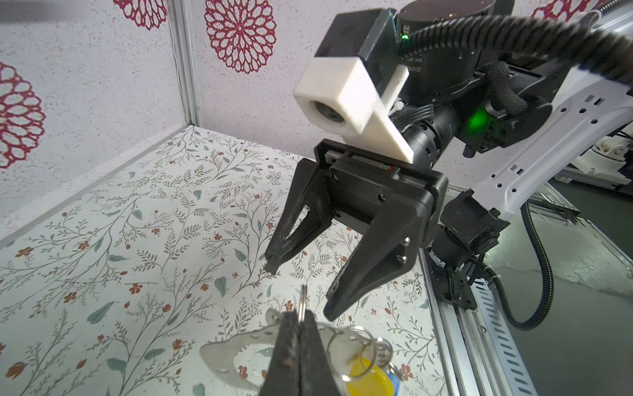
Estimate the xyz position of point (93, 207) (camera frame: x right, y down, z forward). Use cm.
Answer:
(-40.2, 2.1, 43.8)

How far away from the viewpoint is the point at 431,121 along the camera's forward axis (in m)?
0.185

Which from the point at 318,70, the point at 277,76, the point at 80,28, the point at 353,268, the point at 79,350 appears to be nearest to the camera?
the point at 318,70

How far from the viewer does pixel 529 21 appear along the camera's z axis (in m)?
0.073

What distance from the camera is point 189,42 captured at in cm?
65.0

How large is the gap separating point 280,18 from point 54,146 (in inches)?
22.36

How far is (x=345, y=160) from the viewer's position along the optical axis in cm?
16.6

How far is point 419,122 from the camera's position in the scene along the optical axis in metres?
0.187

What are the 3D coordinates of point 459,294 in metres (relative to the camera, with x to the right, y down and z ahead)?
(0.293, 0.166, 0.398)

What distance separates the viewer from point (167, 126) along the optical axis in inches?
27.84

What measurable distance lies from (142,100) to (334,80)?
694mm

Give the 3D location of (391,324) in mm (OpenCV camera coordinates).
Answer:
(155, 196, 362)

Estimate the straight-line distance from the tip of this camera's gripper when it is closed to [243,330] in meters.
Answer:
0.274

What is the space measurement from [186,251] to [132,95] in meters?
0.434

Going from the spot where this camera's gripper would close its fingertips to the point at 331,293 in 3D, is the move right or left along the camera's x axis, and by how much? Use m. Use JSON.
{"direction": "right", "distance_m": 0.021}

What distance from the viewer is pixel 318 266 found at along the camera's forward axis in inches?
16.47

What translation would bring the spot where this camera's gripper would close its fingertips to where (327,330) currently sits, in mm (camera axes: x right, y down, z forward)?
(18, 22, 34)

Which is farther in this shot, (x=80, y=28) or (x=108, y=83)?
(x=108, y=83)

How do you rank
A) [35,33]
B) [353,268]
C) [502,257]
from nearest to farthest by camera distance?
[353,268]
[35,33]
[502,257]

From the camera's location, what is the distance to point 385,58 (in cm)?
10.6

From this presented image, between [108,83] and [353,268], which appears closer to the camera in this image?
[353,268]

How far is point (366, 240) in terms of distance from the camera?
133mm

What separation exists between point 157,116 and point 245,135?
26.8 centimetres

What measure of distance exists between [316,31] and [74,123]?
1.911 feet

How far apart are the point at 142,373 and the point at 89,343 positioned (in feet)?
0.275

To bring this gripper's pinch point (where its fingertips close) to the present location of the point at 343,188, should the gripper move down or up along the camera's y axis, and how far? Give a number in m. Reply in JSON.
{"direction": "up", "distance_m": 0.056}
